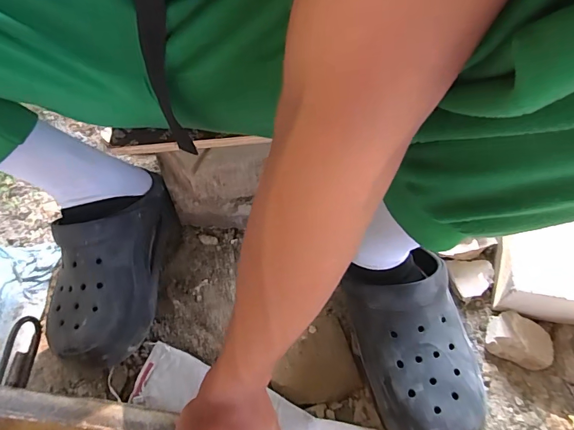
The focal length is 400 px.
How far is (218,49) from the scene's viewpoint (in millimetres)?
292

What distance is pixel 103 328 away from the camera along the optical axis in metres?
0.430

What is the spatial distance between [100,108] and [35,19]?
10.0 centimetres

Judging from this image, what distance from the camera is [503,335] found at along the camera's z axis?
450 millimetres

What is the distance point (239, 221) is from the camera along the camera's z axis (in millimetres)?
543

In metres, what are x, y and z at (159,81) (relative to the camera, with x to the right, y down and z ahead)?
(-0.107, -0.112, 0.340)

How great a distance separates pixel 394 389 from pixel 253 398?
14.3cm

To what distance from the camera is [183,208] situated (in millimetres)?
540

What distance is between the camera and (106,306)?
44.0cm

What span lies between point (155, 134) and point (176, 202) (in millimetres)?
98

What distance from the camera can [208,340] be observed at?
0.498m

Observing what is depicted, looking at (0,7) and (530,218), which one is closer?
(530,218)

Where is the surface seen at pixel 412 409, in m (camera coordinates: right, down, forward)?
(0.115, 0.178, 0.369)

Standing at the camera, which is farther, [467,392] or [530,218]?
[467,392]

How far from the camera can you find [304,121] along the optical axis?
0.164 metres

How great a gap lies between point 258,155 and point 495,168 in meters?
0.307

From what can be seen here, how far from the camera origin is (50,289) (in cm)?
53.6

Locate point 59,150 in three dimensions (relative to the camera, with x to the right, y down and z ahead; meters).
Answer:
(-0.255, -0.073, 0.454)

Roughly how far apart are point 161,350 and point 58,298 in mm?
130

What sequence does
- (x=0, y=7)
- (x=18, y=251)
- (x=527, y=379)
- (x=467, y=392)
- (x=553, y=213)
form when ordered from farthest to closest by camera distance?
1. (x=18, y=251)
2. (x=527, y=379)
3. (x=467, y=392)
4. (x=0, y=7)
5. (x=553, y=213)

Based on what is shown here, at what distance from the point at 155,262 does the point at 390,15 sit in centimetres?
45.4

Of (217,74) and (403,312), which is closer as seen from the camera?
(217,74)

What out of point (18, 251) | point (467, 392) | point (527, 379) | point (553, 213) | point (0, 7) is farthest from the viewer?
point (18, 251)
